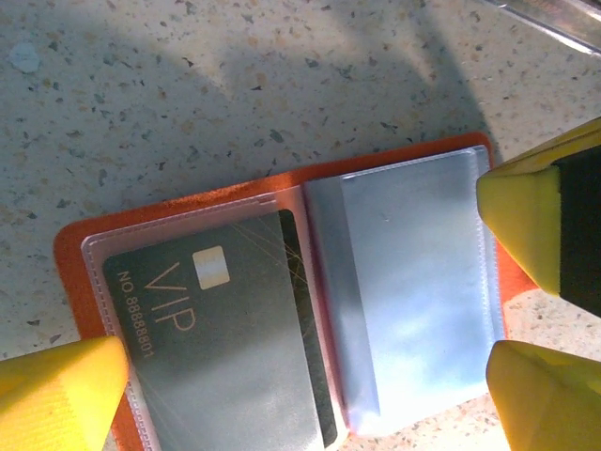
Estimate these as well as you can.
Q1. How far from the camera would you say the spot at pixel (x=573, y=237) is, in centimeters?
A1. 8.5 cm.

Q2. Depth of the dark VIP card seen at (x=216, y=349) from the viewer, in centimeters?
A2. 10.6 cm.

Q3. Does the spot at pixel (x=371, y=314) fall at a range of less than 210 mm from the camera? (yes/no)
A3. Yes.

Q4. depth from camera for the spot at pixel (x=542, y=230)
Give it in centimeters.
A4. 9.0 cm.

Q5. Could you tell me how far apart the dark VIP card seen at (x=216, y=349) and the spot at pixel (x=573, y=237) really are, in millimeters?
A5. 97 mm.

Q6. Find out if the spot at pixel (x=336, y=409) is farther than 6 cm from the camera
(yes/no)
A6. Yes.

